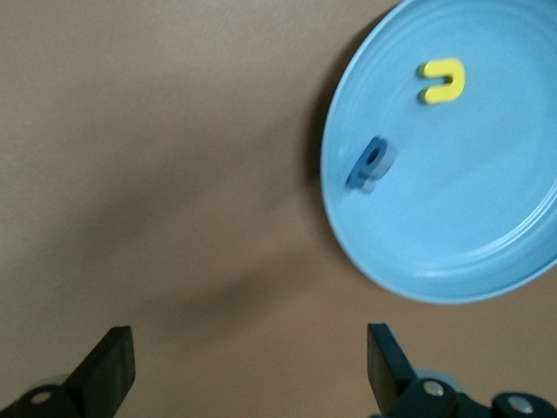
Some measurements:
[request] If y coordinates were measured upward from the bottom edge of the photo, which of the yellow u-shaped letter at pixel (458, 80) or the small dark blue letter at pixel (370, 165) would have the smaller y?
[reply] the small dark blue letter
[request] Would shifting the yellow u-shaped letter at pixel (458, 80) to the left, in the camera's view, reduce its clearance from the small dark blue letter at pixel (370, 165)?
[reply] yes
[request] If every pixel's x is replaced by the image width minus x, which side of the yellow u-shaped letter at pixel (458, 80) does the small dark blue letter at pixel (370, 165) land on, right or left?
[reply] right
